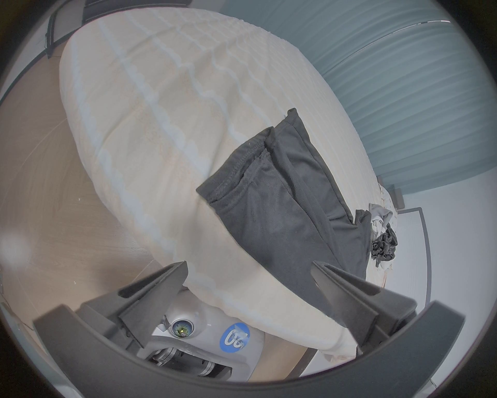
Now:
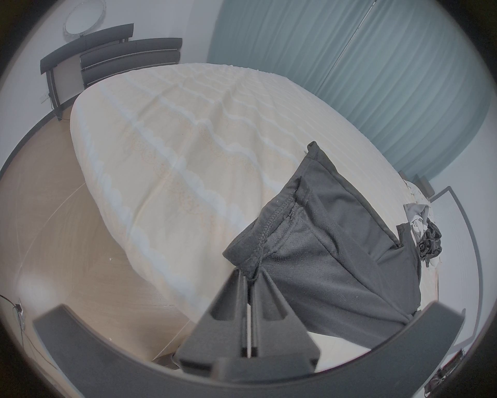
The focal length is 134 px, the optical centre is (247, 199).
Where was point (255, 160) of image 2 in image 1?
[225, 109]
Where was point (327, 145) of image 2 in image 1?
[309, 120]
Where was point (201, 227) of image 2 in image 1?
[158, 155]
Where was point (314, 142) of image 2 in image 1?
[294, 109]
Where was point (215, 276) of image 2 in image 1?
[161, 197]
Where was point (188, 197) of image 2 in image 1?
[153, 128]
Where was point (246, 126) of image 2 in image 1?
[229, 78]
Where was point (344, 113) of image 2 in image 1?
[344, 103]
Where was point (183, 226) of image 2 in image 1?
[143, 151]
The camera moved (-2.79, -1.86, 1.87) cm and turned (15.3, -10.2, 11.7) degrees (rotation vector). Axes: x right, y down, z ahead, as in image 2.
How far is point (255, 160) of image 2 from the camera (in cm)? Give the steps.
Same point in image 1: (225, 109)
Lens distortion: too large to triangulate
Depth by eye: about 17.0 cm
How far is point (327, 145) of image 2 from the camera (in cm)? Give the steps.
Same point in image 1: (309, 120)
Lens distortion: too large to triangulate
Depth by eye: about 32.0 cm
